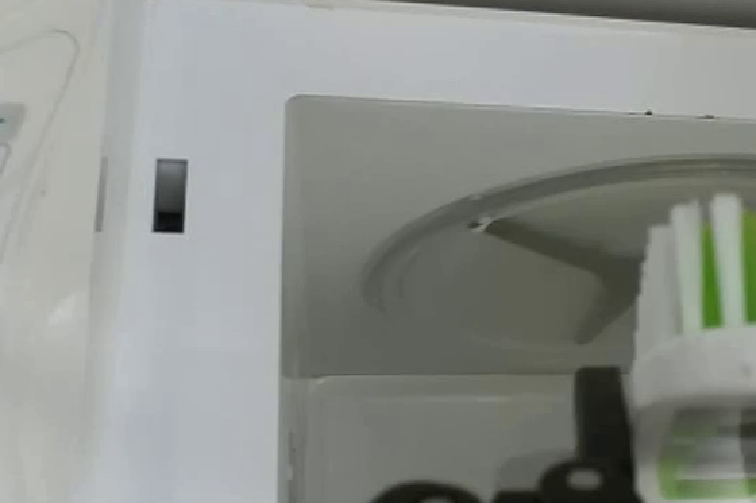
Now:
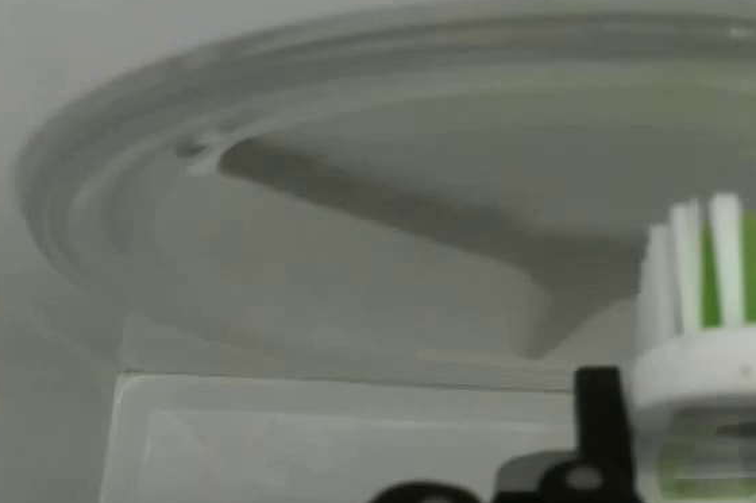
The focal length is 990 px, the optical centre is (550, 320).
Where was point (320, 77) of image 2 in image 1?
[538, 193]
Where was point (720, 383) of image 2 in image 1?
moved
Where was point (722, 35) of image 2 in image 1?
[694, 170]
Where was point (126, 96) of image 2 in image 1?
[453, 205]
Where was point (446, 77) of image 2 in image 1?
[587, 190]
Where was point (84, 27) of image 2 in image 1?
[457, 181]
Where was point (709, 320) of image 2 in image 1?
moved
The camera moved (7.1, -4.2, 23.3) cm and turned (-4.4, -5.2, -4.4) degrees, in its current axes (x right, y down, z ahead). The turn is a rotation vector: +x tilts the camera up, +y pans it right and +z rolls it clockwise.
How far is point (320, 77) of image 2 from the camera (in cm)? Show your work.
In image 1: (538, 193)
Lens distortion: small
Without the rotation = (538, 193) rotated by (4.4, 5.2, 4.4) degrees = (641, 117)
Parallax in x = 641 - 320 = 321 px
Pixels from centre = 641 - 550 = 91 px
Depth = (focal length * move right - pixels from centre * move ahead) / parallax = (990 * 7.1 - 91 * 23.3) / 321 = (7029 - 2120.3) / 321 = 4908.7 / 321 = 15.3 cm
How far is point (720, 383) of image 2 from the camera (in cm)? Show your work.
In image 1: it moved, so can't triangulate
Depth by eye: about 13.8 cm
